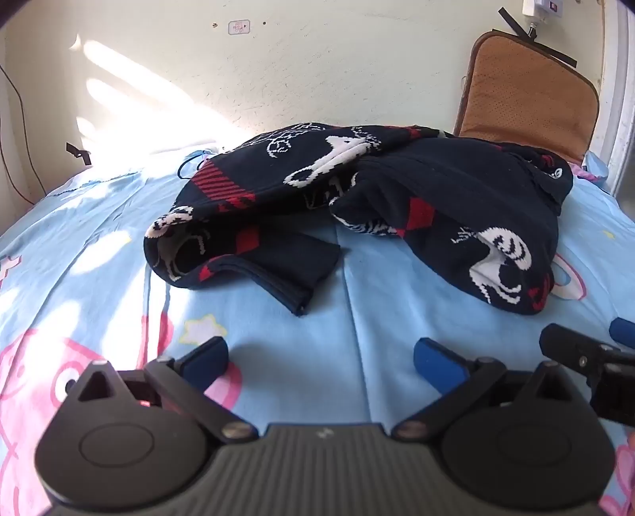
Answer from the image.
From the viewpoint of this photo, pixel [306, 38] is 13 inches away.
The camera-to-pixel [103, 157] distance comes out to 16 inches.
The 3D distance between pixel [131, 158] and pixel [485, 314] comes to 22 inches.
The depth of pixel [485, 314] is 7 inches.
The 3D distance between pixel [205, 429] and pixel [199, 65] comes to 19 inches.
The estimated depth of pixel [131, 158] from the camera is 17 inches.
